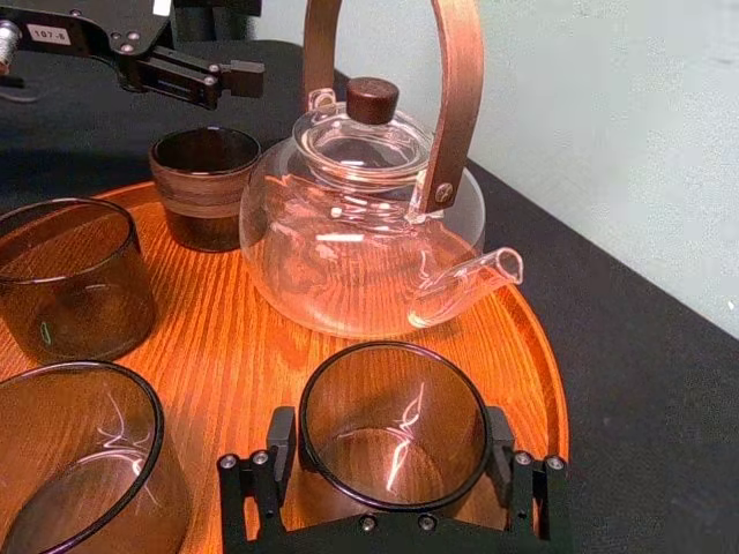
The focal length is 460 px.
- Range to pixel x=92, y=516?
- ~173 millimeters
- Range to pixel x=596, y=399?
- ~244 millimeters
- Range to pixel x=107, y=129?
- ~431 millimeters
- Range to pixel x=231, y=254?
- ~303 millimeters
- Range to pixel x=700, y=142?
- ~289 millimeters
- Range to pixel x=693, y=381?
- ~260 millimeters
